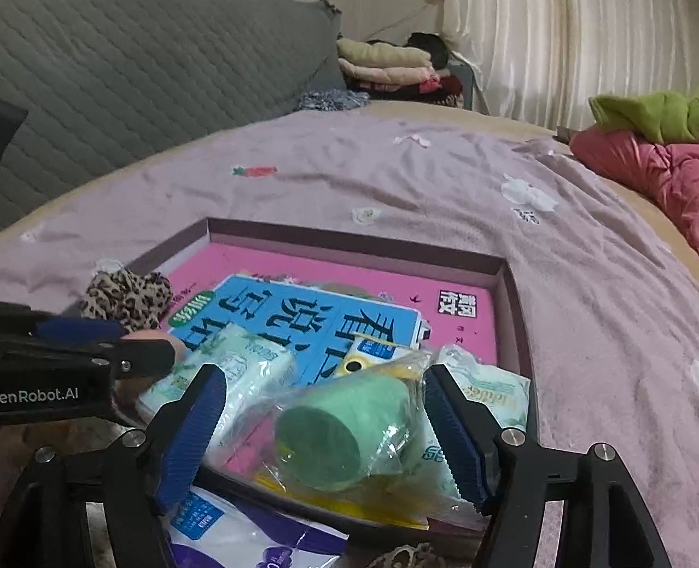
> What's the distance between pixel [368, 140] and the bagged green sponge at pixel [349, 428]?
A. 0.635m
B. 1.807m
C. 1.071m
A.
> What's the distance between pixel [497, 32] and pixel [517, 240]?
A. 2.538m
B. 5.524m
A.
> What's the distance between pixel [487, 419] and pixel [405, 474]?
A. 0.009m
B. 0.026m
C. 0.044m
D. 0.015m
C.
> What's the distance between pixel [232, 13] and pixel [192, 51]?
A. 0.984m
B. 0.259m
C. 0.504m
B.
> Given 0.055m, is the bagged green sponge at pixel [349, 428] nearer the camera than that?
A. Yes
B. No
B.
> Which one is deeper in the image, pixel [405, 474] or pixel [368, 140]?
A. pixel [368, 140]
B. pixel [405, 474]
A.
